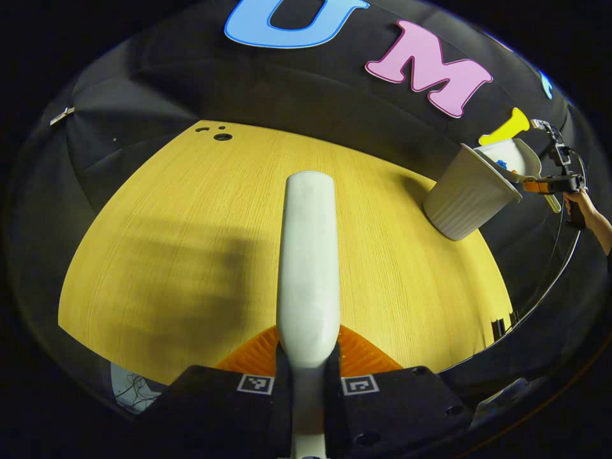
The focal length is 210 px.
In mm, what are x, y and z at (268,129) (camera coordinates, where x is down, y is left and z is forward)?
(-373, 122, 589)

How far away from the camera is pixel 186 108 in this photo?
473 mm

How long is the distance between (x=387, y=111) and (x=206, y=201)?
567mm

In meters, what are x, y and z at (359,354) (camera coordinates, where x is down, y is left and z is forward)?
(0.077, -0.030, 0.089)

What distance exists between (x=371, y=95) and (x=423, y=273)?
542 mm

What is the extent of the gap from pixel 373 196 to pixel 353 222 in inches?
5.25

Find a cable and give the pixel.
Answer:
(561, 271)

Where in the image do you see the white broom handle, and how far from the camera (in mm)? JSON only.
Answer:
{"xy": [307, 255], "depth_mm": 113}

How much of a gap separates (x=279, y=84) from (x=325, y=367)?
64.6 centimetres

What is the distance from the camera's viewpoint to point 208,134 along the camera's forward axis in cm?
49.6

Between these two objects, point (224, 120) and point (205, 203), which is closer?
point (205, 203)

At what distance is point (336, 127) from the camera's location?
1.834ft

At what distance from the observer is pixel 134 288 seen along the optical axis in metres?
0.196

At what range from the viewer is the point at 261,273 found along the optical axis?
27.3 cm

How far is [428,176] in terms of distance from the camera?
2.238ft

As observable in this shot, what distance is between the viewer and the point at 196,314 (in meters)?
0.208

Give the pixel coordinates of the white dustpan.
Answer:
[513, 156]

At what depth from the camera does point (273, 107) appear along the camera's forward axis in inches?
19.98

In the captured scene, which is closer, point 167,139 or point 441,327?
point 441,327

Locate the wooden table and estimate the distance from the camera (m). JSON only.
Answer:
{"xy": [185, 223], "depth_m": 0.290}

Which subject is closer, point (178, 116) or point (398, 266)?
point (398, 266)

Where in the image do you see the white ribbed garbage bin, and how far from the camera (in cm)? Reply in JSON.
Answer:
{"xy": [465, 197], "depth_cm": 37.4}
